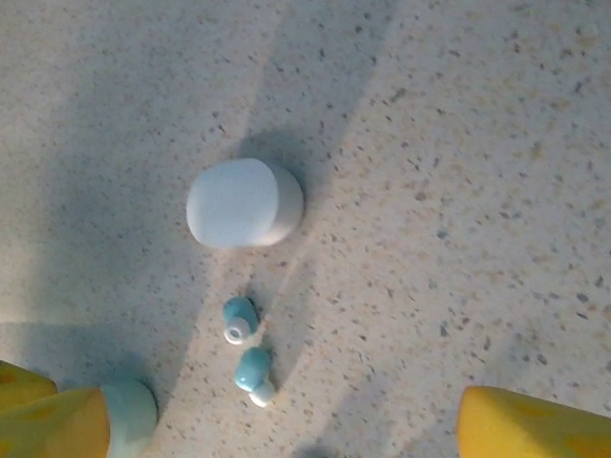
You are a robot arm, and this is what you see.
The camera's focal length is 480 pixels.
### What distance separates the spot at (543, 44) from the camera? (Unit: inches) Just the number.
6.8

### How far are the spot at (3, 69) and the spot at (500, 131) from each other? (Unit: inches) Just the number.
18.2

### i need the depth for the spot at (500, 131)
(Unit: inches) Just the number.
7.0

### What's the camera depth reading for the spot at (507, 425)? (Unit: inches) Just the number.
3.0

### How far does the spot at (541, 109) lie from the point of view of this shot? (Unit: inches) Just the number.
6.7

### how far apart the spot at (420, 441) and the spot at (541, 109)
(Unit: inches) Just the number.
5.1

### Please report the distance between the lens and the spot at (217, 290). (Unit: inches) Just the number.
10.1

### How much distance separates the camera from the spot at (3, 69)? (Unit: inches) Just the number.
17.4

